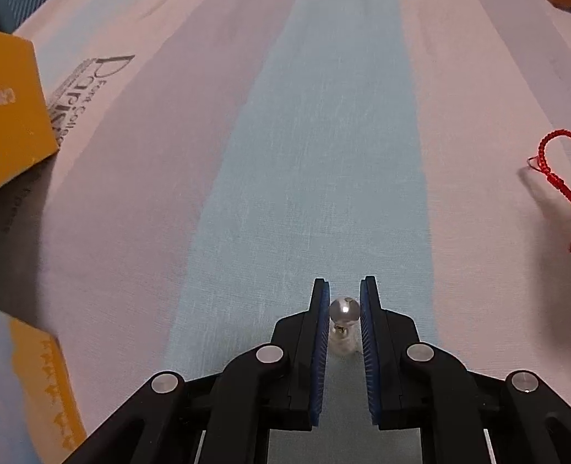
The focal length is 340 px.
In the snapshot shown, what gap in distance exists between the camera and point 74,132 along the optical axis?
0.286 metres

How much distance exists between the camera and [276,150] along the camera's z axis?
24.4 centimetres

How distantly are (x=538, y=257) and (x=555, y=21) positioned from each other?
1.735ft

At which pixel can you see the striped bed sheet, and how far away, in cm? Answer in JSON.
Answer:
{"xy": [334, 95], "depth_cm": 27.3}

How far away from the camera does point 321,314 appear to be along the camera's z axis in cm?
10.1

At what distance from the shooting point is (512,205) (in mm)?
202

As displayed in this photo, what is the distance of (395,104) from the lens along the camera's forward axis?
0.863ft

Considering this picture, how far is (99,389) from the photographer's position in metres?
0.169

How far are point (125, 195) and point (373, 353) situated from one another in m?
0.219

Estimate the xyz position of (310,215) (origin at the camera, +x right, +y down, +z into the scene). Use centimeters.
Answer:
(1.6, -1.0, 21.3)

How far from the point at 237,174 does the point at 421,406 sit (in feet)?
0.658

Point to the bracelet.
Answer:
[559,173]

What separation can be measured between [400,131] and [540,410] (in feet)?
0.772

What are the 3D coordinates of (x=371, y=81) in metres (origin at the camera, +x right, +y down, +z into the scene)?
(0.076, -0.137, 0.280)

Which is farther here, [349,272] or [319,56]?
[319,56]

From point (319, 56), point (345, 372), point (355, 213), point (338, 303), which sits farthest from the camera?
point (319, 56)

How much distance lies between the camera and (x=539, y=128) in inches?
9.50

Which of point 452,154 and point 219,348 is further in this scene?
point 452,154

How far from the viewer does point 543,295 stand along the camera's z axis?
0.546 feet
